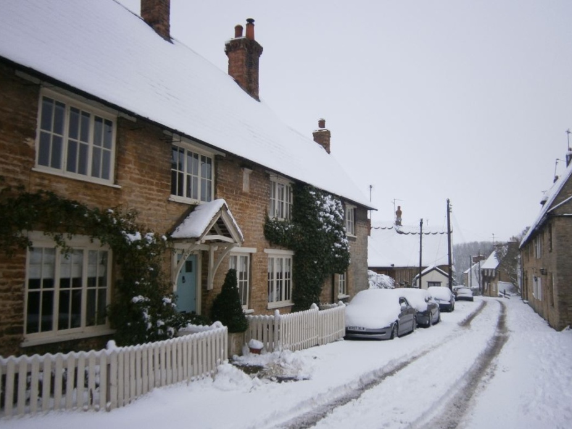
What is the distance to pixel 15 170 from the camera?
7779 mm

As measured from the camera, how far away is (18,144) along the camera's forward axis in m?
7.85

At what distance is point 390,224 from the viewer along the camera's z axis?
55.6m

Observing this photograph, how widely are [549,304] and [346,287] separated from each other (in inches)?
400

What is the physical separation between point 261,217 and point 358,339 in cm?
543

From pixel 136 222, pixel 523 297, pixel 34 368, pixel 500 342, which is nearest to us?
pixel 34 368

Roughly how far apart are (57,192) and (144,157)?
8.03 ft

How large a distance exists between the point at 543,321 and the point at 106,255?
2309cm

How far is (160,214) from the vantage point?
10891mm

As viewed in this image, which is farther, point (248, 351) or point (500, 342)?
point (500, 342)

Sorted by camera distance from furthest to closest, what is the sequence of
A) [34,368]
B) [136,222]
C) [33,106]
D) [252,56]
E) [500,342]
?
[252,56]
[500,342]
[136,222]
[33,106]
[34,368]

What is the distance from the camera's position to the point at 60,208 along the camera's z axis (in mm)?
8152

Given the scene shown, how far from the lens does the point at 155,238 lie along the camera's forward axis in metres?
10.1

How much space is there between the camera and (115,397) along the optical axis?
23.6ft

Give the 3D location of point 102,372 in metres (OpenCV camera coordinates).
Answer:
(-2.86, 2.46, 7.06)

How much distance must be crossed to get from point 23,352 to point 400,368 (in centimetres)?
808

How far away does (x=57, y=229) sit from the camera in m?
8.31

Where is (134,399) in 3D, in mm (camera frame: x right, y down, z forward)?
(-2550, 3100, 7605)

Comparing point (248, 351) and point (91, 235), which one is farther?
point (248, 351)

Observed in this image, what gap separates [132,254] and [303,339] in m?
6.17

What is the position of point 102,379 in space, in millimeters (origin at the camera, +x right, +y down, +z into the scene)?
(-2849, 2561, 7041)

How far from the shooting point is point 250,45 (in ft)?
66.3
